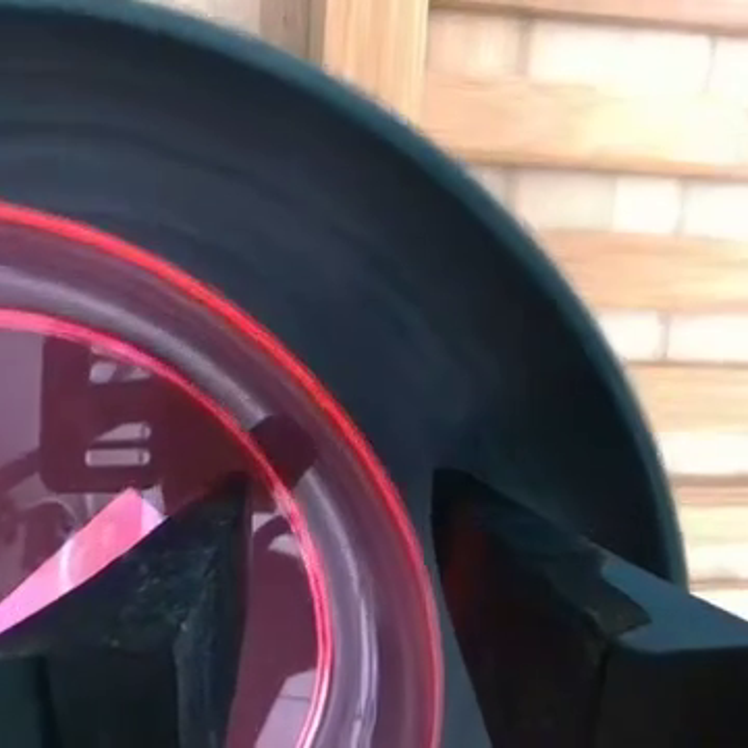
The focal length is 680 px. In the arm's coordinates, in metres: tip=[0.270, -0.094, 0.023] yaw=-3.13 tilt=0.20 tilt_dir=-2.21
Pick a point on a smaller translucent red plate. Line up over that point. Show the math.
Smaller translucent red plate: at (3, 445)
Spot straight below the gripper: (350, 485)
Error right in the picture ≈ -0.056 m
Error up in the picture ≈ 0.008 m
Picture right, in the arm's axes = (cos(yaw), sin(yaw)) = (cos(-3.13), sin(-3.13)) = (-1.000, -0.012)
Picture up, in the arm's axes = (-sin(yaw), cos(yaw)) = (0.012, -1.000)
Move = error right * picture right + error up * picture up = -0.056 * (-1.000, -0.012) + 0.008 * (0.012, -1.000) = (0.056, -0.007) m
New position = tip + move = (0.270, -0.094) + (0.056, -0.007) = (0.326, -0.101) m
Length of the move = sqrt(0.056^2 + (-0.007)^2) = 0.056 m
Lined up before moving (within 0.02 m)? 0.056 >= 0.02, so no
